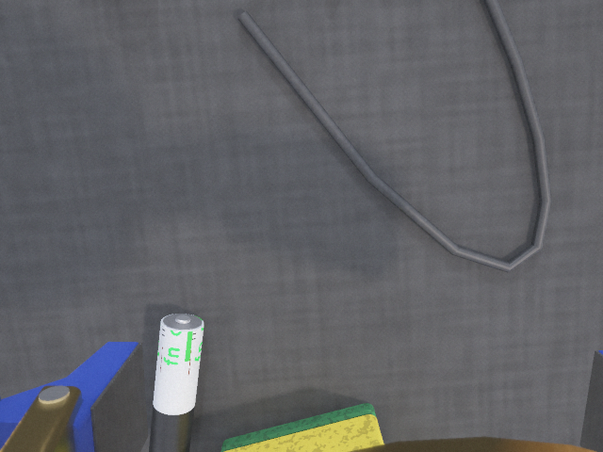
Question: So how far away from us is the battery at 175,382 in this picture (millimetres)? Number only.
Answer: 161

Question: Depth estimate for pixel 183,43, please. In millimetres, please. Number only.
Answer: 153

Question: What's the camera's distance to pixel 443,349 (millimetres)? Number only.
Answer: 176

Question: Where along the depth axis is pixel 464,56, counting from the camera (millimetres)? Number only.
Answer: 154

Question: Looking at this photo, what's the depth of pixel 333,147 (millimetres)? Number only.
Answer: 160

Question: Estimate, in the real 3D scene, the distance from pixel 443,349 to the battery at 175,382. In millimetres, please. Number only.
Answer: 94

